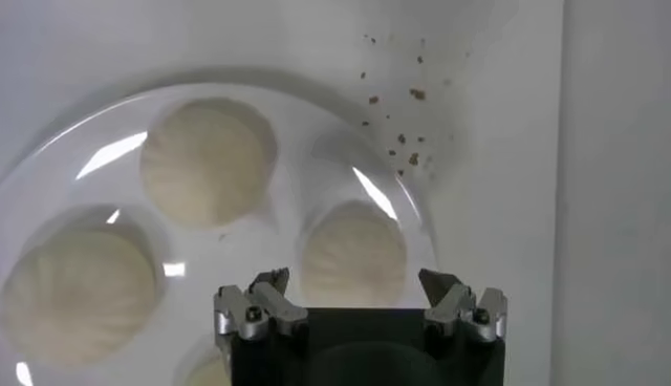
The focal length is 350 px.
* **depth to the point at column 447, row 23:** 0.303 m
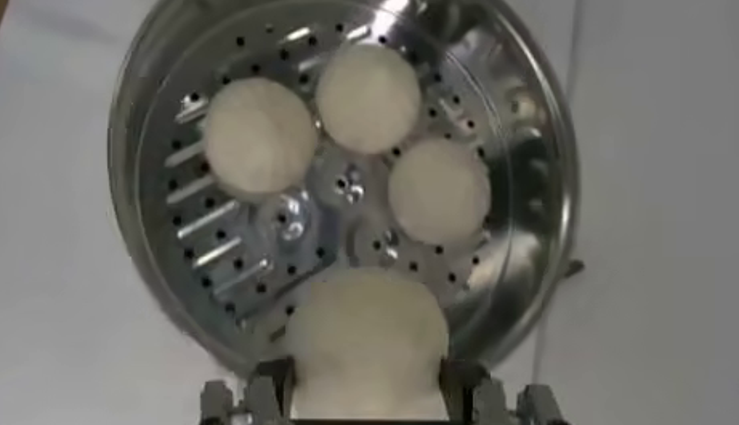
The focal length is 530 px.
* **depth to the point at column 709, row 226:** 0.625 m
